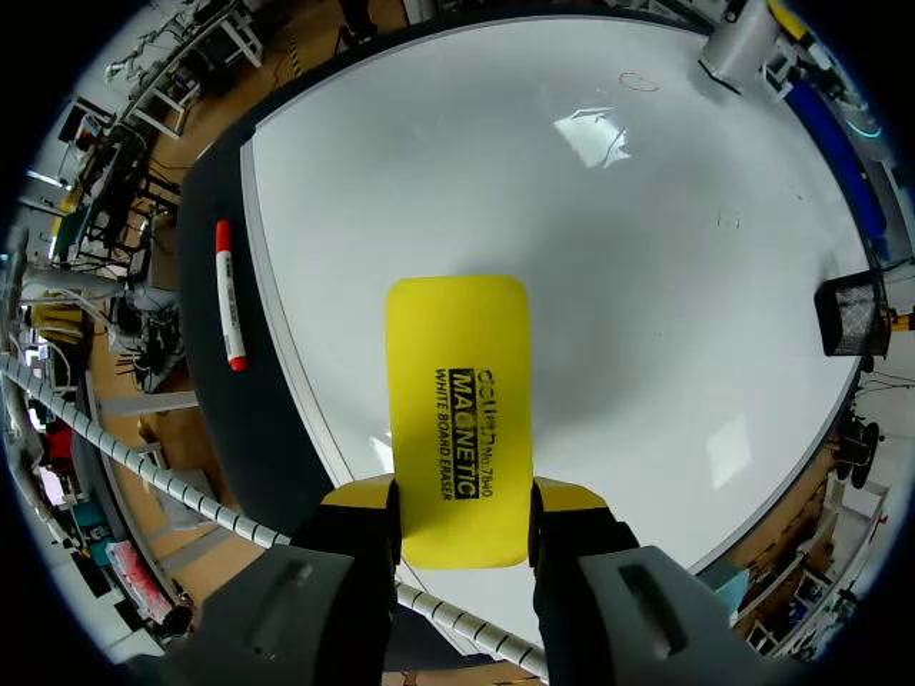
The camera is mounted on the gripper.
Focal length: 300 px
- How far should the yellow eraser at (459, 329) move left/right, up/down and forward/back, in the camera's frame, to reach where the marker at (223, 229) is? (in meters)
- 0.22 m to the left / 0.10 m up / 0.10 m forward
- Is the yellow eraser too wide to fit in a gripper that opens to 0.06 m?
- No
